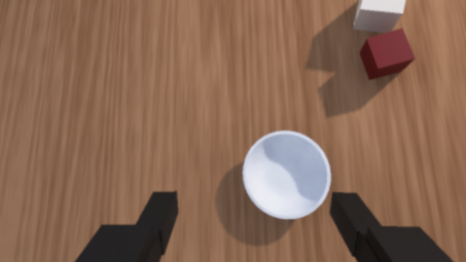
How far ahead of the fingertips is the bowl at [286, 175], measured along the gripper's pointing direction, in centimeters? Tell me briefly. The bowl at [286, 175]: 11.5 cm.
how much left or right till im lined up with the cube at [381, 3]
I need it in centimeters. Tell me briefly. That's 13.0 cm to the right.
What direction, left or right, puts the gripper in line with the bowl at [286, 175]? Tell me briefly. It's right for the bowl at [286, 175].
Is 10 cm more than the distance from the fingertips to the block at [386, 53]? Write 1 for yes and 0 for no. 0
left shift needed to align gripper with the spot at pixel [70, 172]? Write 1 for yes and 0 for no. 1
